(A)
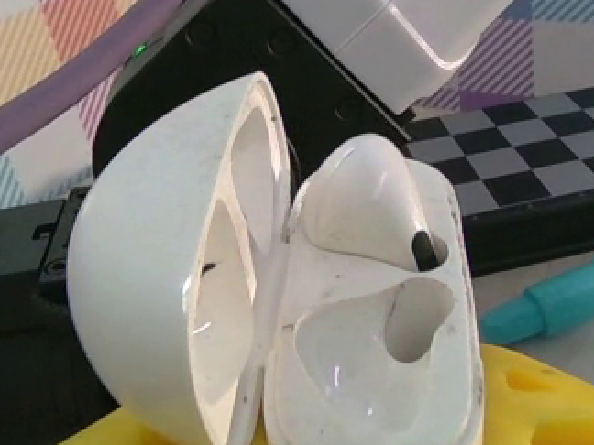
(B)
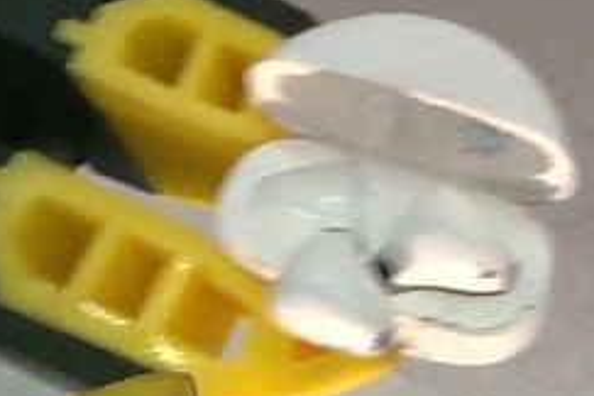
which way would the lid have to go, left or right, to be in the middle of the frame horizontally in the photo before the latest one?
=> right
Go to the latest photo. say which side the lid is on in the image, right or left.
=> right
